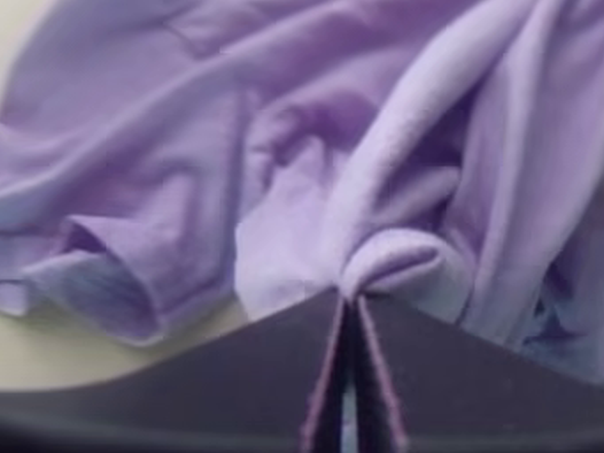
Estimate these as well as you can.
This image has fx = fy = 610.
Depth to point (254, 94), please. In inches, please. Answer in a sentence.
Measured from the camera, point (254, 94) is 11.8 inches away.
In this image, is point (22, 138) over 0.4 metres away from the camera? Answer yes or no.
No
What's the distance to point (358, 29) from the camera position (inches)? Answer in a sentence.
The range from the camera to point (358, 29) is 12.3 inches.
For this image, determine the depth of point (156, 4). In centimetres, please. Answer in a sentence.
From where the picture was taken, point (156, 4) is about 31.2 centimetres away.
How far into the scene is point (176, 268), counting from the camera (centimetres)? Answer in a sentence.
Relative to the camera, point (176, 268) sits at a depth of 26.5 centimetres.
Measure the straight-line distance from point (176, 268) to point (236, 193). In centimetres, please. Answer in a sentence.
The direct distance between point (176, 268) and point (236, 193) works out to 4.6 centimetres.
